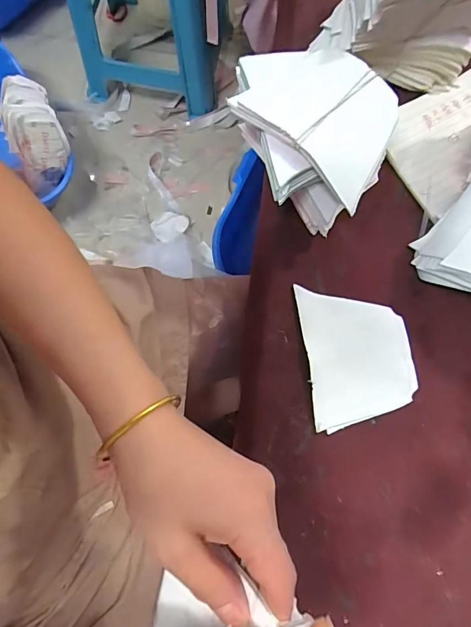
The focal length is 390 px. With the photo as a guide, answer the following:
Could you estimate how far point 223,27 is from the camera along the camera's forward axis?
4.074 feet

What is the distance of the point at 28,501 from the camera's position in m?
0.285

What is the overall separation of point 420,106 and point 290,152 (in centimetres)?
18.3

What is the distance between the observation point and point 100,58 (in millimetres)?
1020

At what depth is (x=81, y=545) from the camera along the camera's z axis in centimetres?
36.1

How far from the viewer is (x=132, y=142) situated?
1116 mm

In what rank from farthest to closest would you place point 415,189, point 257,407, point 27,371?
point 415,189, point 257,407, point 27,371

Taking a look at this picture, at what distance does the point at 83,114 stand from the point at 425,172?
104.1 cm

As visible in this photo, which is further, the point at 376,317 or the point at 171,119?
the point at 171,119

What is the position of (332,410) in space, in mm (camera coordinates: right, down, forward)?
(81, 82, 331)

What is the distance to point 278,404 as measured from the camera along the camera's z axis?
0.337 m

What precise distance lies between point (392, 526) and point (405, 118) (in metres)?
0.375

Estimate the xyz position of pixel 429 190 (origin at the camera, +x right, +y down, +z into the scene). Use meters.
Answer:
(0.184, -0.117, 0.374)

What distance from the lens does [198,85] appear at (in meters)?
1.153

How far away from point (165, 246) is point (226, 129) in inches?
15.44

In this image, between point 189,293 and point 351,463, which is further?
point 189,293

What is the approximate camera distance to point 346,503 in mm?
320

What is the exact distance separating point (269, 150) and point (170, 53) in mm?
1113

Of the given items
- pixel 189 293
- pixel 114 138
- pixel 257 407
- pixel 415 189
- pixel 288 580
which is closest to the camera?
pixel 288 580

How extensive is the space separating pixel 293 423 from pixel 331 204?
0.621ft

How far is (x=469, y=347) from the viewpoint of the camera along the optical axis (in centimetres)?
34.2

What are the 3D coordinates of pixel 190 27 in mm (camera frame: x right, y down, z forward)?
(-108, -687, 947)

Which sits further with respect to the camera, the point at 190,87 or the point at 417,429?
the point at 190,87
